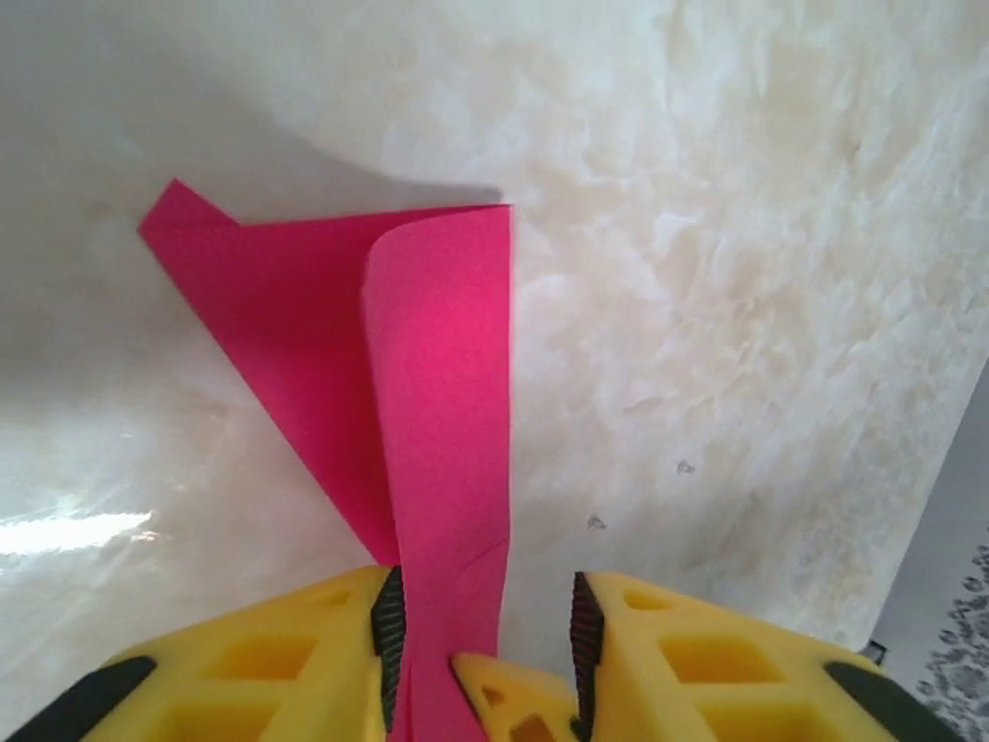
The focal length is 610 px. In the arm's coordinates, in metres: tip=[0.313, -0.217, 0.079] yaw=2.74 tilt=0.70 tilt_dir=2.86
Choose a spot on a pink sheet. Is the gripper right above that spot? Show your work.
Pink sheet: pixel (362, 325)
Going straight down, the gripper lands at: (314, 449)
Gap right in the image ≈ 0.010 m
Gap up in the image ≈ 0.029 m
Image right, in the arm's axes = (cos(yaw), sin(yaw)) = (cos(2.74), sin(2.74)) = (-0.920, 0.391)
Image up, in the arm's axes = (-sin(yaw), cos(yaw)) = (-0.391, -0.920)
Move = gap right × image right + gap up × image up = 0.010 × (-0.920, 0.391) + 0.029 × (-0.391, -0.920) = (-0.021, -0.023) m
Goal = tip + move = (0.313, -0.217) + (-0.021, -0.023) = (0.292, -0.240) m
Distance to move = √((-0.021)² + (-0.023)²) = 0.031 m
Lined up (within 0.02 m)? 0.031 ≥ 0.02, so no
